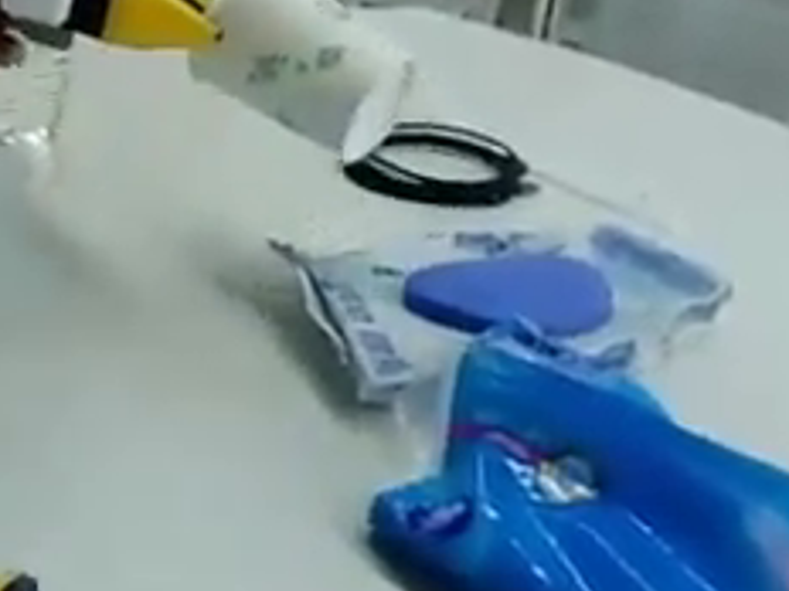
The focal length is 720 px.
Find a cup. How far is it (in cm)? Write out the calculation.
Pixel: (311, 66)
Edge pixels: (273, 117), (336, 4)
Size in pixels = √((336 − 273)² + (117 − 4)²) = 129 px
Real size ≈ 5.5 cm
Distance = focal length × real size ÷ size in pixels = 720 × 5.5 ÷ 129 = 30.7 cm
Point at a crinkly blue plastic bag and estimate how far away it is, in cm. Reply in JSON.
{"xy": [641, 551], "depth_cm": 18.6}
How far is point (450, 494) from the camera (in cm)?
20.7
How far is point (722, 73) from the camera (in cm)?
128.8
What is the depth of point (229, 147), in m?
0.50
